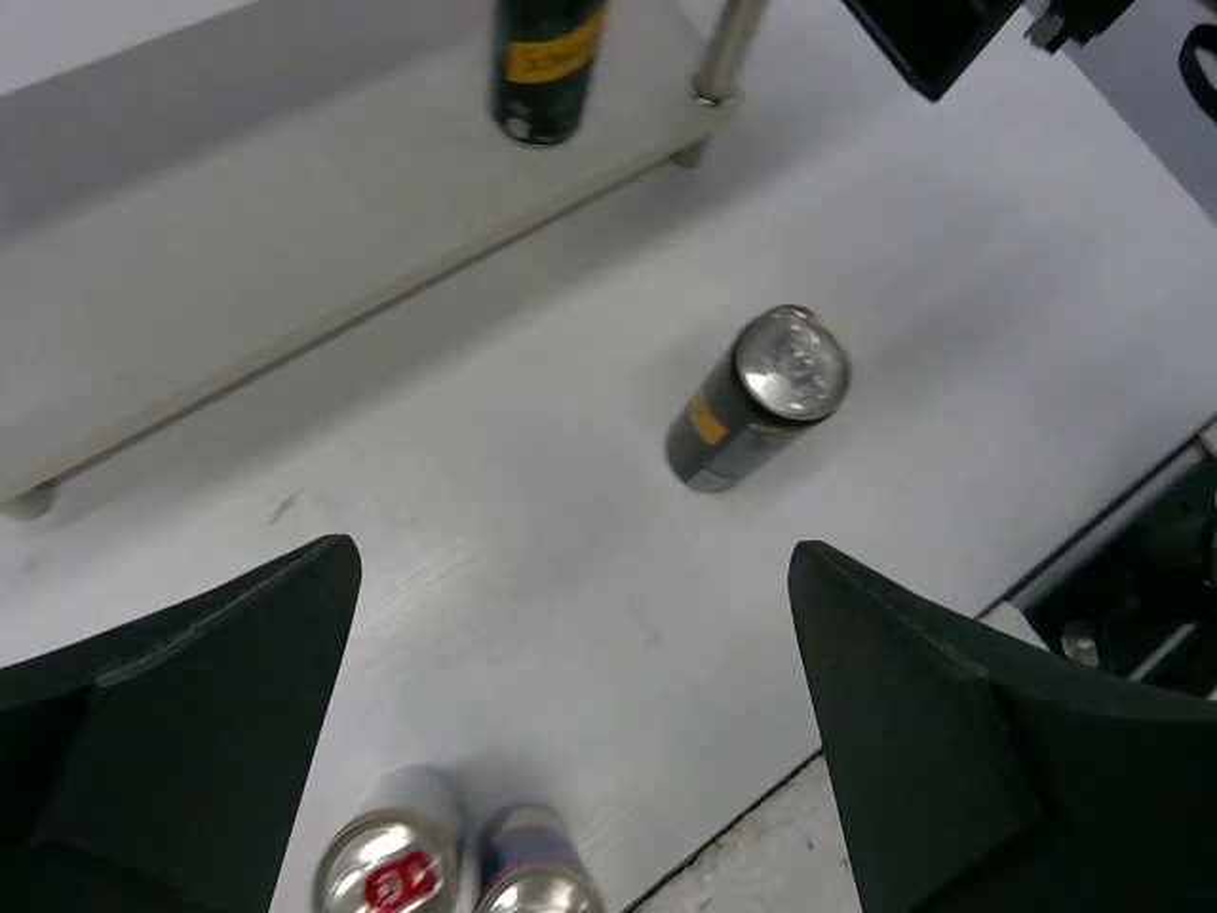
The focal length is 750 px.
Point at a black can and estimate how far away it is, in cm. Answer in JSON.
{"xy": [546, 38], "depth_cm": 34.9}
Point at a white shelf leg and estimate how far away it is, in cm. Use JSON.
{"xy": [715, 84], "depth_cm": 43.9}
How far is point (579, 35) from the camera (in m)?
0.35
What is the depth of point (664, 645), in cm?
42.6
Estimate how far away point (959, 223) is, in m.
0.54
